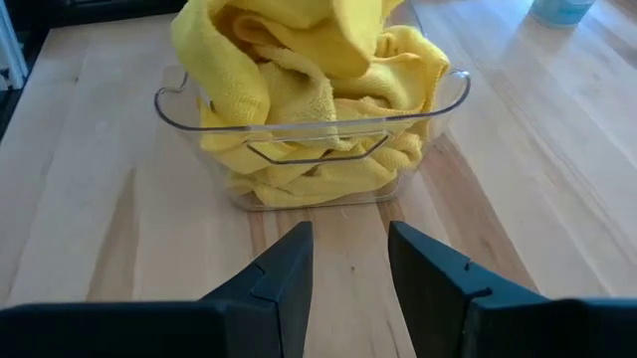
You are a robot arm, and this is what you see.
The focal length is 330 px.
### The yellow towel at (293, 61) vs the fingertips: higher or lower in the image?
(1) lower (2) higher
2

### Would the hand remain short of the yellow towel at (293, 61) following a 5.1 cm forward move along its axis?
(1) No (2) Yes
2

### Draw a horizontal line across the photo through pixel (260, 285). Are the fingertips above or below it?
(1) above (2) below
1

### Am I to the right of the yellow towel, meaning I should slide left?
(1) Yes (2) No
1

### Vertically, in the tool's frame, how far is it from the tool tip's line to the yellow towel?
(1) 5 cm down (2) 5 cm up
2

